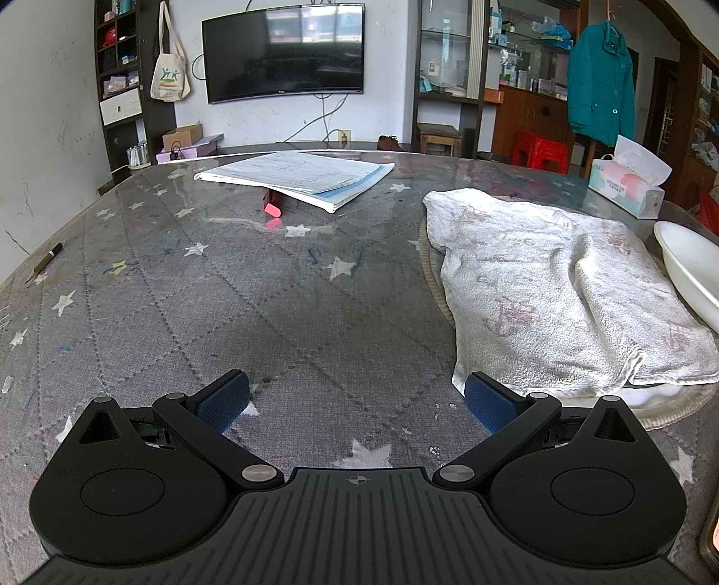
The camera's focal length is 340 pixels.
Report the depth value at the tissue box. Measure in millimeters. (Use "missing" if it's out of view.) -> about 386 millimetres
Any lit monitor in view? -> no
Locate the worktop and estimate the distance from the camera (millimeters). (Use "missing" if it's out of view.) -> column 252, row 306, 212 millimetres
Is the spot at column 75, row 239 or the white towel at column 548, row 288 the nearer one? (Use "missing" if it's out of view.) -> the white towel at column 548, row 288
